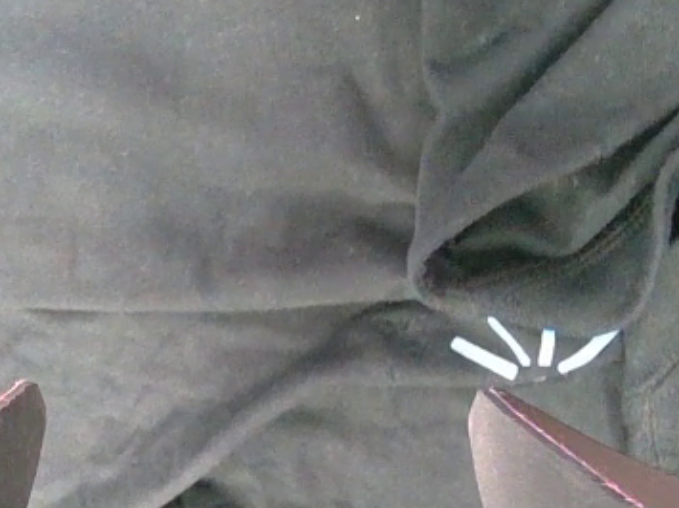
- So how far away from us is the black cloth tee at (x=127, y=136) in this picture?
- Approx. 26 centimetres.
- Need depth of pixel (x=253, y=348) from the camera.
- Approx. 27 centimetres.
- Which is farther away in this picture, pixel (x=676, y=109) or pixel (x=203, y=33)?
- Pixel (x=203, y=33).
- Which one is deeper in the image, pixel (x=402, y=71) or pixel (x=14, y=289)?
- Pixel (x=14, y=289).
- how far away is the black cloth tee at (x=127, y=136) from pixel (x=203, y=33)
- Approx. 5 centimetres.
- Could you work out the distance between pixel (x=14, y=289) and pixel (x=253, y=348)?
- Approx. 11 centimetres.
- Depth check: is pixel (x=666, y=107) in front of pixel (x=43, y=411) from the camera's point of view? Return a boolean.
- False
